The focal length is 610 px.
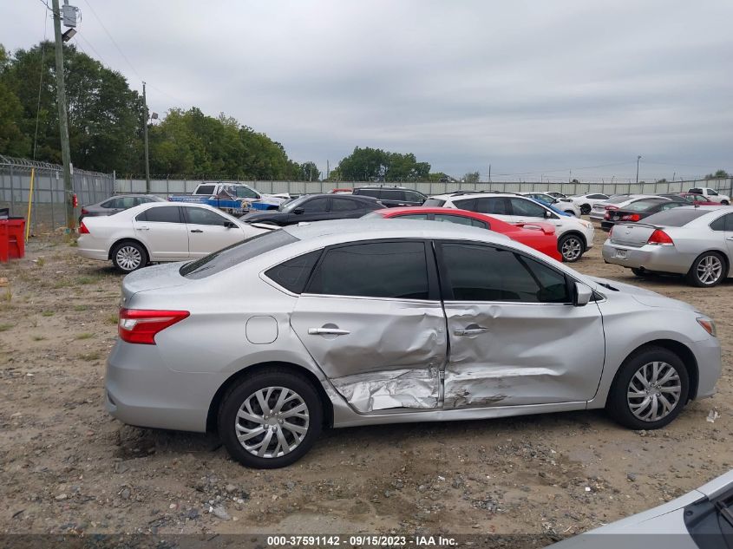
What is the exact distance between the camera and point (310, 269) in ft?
14.1

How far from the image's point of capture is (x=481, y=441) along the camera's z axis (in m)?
4.59

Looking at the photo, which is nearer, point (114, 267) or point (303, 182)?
point (114, 267)

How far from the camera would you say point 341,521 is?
358 cm

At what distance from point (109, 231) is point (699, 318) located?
10.7 m

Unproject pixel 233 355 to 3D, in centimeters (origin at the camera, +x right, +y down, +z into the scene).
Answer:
(-87, 53, 395)

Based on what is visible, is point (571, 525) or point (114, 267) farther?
point (114, 267)

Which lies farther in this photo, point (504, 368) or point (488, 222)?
point (488, 222)

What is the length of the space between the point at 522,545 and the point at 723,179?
7512 centimetres

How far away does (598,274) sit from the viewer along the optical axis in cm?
1301

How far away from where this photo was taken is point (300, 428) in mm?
4109

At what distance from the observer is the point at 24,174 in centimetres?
2116

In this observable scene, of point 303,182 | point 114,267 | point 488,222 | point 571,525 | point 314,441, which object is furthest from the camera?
point 303,182

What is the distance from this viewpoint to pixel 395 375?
429 centimetres

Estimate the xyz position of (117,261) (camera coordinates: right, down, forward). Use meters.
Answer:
(-5.04, -0.26, 12.27)

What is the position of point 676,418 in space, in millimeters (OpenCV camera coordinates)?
(2580, 1200, 5047)

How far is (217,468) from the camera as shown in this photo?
4152 mm

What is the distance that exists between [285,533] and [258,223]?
39.6ft

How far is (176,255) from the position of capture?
12.5 meters

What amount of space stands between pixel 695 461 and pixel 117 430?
4.35 m

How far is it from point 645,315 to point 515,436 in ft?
4.56

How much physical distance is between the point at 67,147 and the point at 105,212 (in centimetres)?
448

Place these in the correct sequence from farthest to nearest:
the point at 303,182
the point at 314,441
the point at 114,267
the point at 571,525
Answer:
the point at 303,182, the point at 114,267, the point at 314,441, the point at 571,525
